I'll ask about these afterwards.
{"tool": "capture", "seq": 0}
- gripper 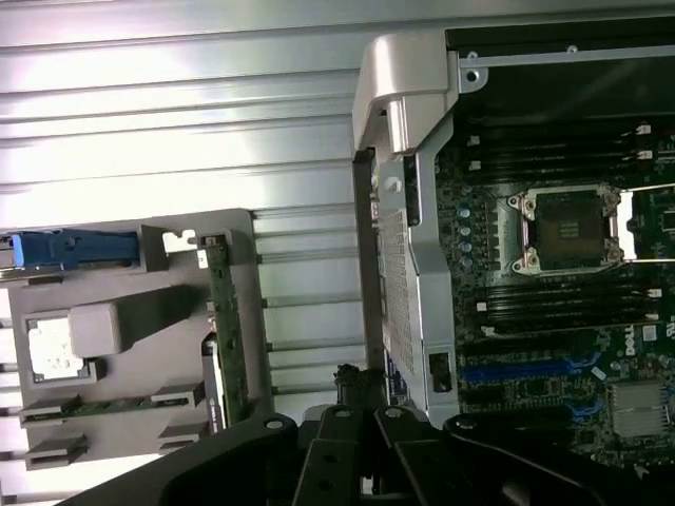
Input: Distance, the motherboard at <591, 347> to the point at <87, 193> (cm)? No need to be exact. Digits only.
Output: 46
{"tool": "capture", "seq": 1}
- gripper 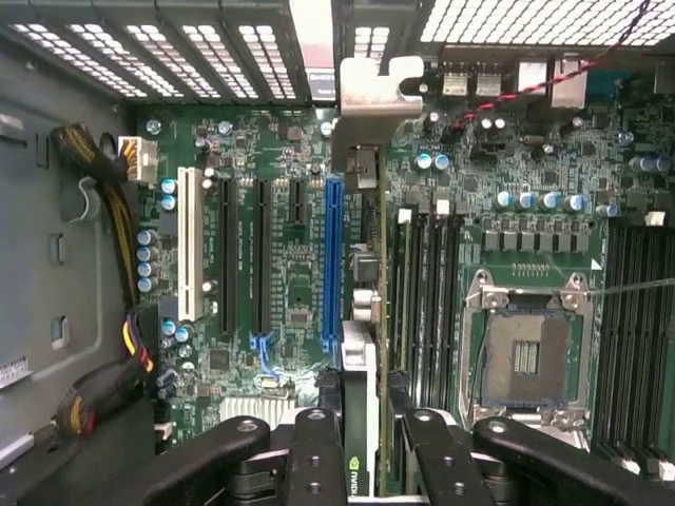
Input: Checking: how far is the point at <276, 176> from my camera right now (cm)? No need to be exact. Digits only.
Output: 24
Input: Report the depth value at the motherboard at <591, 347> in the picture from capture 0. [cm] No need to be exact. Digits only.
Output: 36
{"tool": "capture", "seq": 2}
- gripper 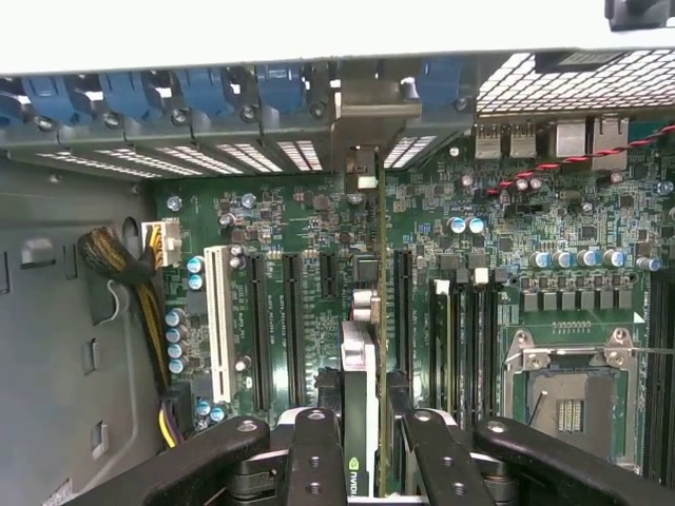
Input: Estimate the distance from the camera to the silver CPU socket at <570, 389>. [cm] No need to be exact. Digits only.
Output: 24
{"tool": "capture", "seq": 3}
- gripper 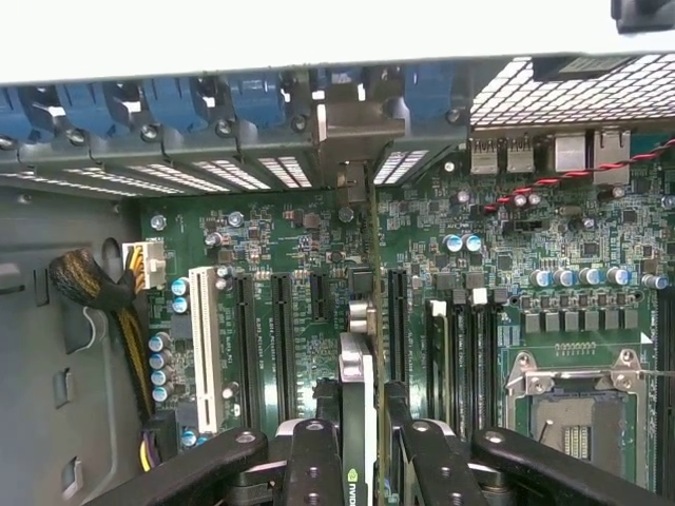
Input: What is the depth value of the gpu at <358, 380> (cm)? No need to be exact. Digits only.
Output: 13
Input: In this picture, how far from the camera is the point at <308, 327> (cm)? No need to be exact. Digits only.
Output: 22
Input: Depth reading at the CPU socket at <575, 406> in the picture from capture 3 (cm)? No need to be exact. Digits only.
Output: 22
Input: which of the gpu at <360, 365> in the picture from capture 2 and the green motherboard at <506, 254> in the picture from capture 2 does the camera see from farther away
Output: green motherboard
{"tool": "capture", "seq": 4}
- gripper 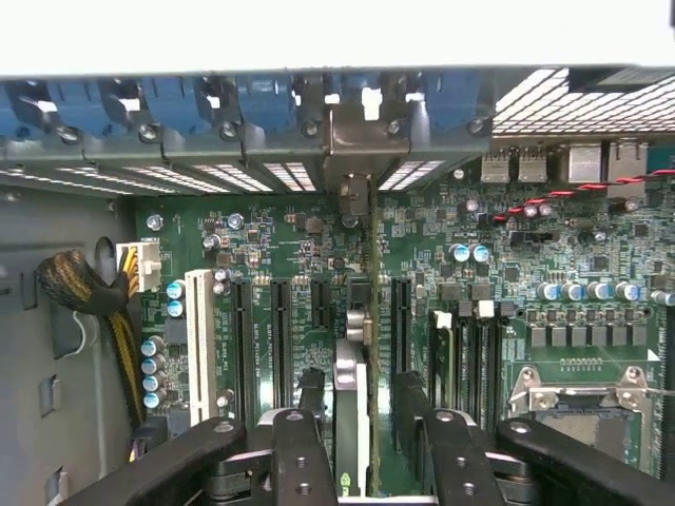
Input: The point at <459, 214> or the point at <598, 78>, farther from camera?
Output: point at <459, 214>
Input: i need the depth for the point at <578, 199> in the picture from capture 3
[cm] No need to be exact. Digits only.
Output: 22
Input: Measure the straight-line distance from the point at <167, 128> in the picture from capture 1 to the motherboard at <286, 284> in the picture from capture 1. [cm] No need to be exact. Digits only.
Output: 11
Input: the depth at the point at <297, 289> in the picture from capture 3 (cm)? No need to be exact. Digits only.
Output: 22
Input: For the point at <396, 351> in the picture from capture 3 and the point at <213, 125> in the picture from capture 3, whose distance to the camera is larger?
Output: point at <396, 351> in the picture from capture 3
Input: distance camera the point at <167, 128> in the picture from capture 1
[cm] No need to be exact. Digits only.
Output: 24
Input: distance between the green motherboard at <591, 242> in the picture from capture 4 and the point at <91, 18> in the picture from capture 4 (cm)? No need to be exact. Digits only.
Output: 23
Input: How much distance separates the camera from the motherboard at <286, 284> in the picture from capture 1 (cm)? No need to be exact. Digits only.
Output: 25
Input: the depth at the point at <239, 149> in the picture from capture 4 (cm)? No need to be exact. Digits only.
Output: 10
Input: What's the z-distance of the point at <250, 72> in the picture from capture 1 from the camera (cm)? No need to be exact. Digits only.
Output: 19
